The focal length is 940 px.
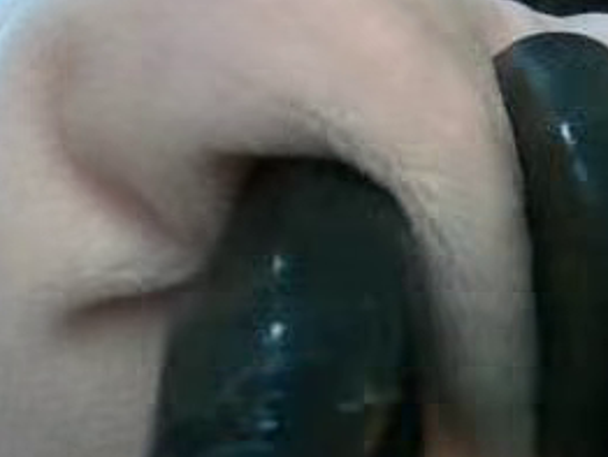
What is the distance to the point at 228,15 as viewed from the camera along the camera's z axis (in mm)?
72

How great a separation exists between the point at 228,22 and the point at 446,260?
0.025 m

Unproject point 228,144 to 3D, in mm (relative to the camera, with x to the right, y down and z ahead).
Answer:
(-6, -6, 70)

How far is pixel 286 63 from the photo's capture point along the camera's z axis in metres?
0.069

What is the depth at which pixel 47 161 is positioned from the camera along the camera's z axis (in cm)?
7.6

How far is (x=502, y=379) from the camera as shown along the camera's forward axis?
71 mm

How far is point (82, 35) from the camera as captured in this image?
0.249 ft

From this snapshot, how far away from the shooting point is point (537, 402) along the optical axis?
7.0cm

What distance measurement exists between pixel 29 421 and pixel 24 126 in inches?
0.98

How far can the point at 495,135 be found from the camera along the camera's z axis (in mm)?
72

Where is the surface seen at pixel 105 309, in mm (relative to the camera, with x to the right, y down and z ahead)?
(-16, 6, 77)

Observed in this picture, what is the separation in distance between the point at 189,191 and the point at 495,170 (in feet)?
0.077

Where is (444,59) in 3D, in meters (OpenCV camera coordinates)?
(0.011, -0.014, 0.073)

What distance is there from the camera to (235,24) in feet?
0.234

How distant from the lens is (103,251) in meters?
0.075

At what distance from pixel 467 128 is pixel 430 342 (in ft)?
0.052
